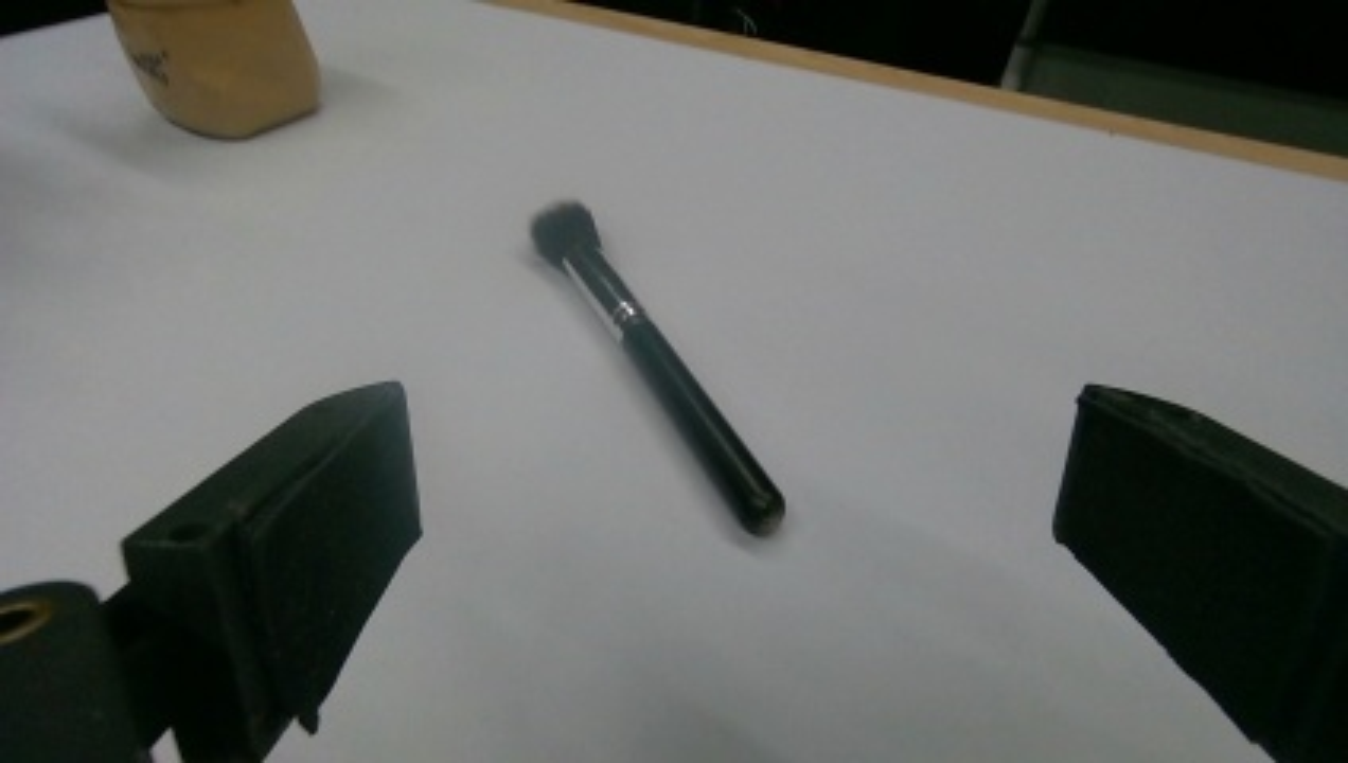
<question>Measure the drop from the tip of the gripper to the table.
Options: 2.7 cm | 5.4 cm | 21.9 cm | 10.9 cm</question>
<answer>5.4 cm</answer>
